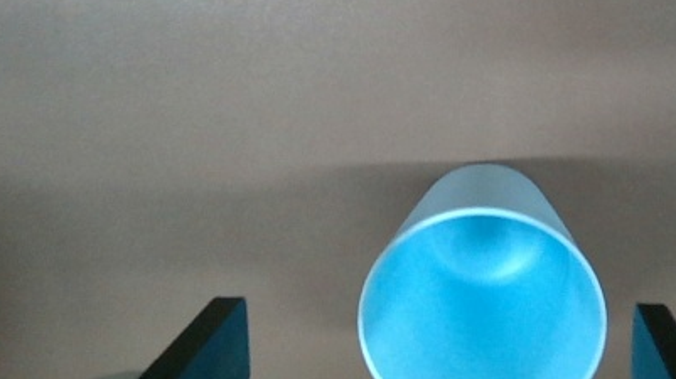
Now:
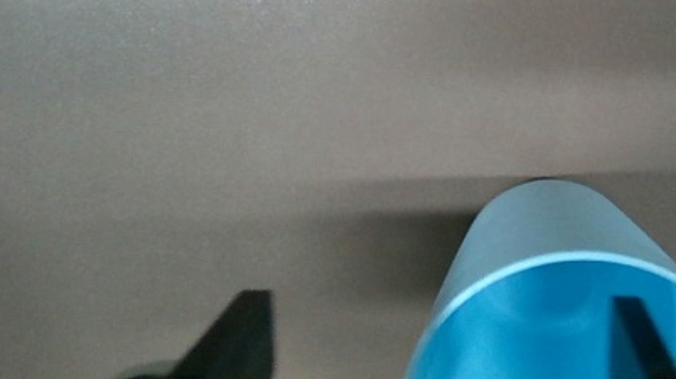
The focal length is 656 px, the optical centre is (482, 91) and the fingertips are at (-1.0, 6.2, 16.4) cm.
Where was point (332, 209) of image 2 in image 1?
[316, 188]
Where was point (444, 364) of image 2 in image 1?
[391, 293]
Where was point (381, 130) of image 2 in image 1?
[354, 126]
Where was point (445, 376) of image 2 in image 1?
[393, 301]
